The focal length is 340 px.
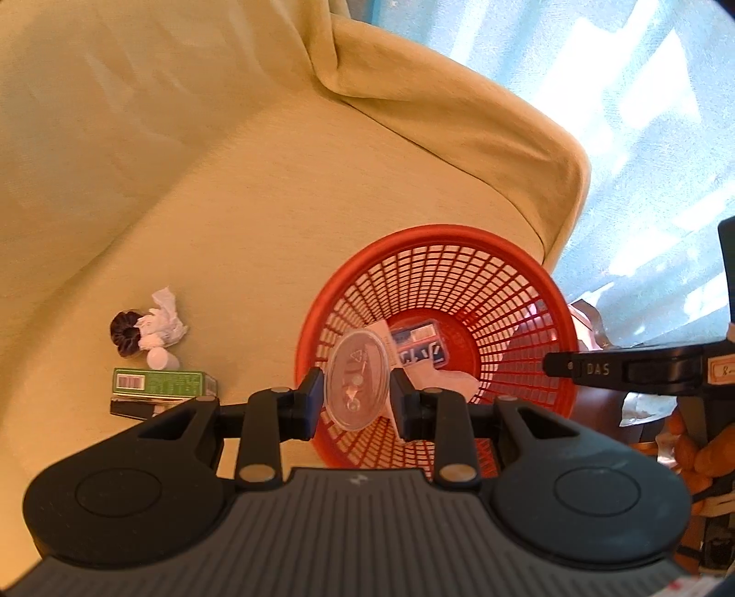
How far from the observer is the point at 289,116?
55.8 centimetres

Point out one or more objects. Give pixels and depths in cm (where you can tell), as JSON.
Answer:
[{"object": "clear plastic cup", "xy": [357, 380]}, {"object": "dark scrunchie", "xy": [125, 332], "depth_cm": 33.5}, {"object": "yellow sofa cover", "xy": [206, 183], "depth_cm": 47.0}, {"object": "green box", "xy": [161, 382], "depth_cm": 30.3}, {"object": "small white bottle", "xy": [162, 358], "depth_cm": 32.1}, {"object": "red basket", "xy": [542, 294], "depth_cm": 24.2}]

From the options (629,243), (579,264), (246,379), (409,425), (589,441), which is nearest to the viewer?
(589,441)

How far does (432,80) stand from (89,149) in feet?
1.650

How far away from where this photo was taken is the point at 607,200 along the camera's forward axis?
0.584m

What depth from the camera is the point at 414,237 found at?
0.825 ft

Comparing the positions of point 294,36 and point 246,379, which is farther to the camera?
point 294,36

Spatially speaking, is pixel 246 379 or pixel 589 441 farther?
pixel 246 379

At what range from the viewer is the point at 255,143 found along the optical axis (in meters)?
0.517

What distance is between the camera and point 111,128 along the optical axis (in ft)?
0.957

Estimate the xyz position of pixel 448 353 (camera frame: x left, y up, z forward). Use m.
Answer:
(-0.096, -0.064, 0.376)

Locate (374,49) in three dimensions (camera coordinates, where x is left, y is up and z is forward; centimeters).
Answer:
(-2.0, 42.2, 48.2)

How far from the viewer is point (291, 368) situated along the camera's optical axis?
391mm

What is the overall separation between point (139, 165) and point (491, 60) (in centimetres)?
61.2

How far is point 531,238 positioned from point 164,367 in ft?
1.913

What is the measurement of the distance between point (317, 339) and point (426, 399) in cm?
13.5

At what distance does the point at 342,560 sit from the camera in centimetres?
4.1

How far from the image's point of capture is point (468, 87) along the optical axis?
0.450 m
